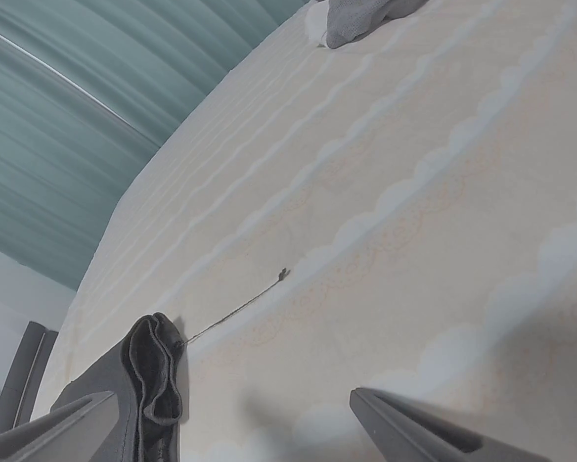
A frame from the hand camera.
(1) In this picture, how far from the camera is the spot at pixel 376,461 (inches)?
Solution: 3 in.
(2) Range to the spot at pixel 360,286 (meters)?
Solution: 0.12 m.
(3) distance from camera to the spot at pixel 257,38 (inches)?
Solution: 50 in.
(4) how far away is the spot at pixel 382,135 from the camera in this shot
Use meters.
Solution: 0.17 m.
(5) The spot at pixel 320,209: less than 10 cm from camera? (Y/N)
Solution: N.
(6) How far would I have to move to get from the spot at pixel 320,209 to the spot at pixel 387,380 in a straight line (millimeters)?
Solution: 105 mm.
